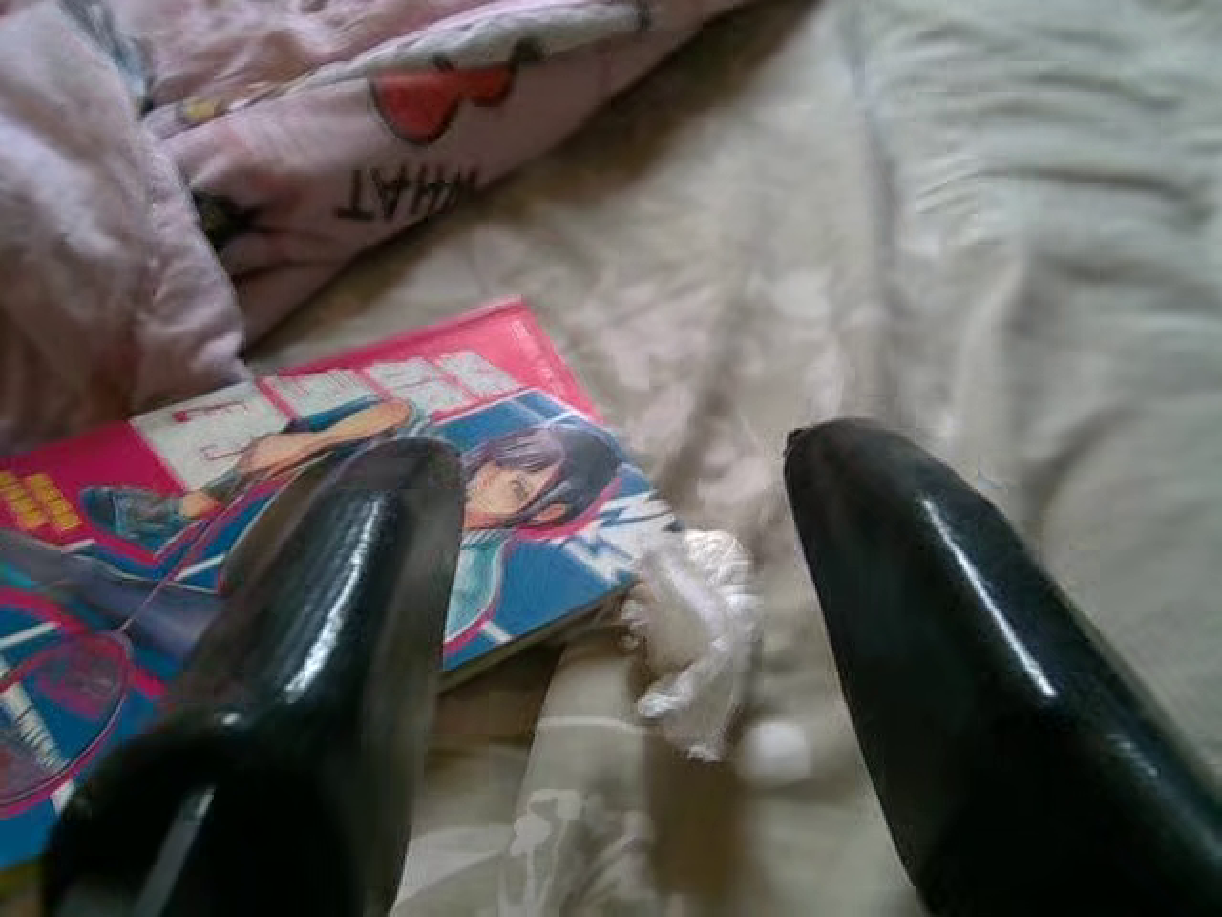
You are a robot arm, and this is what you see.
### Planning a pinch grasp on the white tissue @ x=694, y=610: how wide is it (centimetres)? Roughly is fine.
I'd say 3 centimetres.

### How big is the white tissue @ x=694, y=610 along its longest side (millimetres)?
I make the white tissue @ x=694, y=610 about 69 millimetres.

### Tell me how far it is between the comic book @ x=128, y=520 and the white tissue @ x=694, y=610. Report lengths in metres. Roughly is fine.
Estimated: 0.19 metres.

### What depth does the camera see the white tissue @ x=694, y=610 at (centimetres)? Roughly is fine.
It's about 23 centimetres away.

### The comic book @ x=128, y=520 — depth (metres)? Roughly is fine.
The camera is 0.26 metres from the comic book @ x=128, y=520.

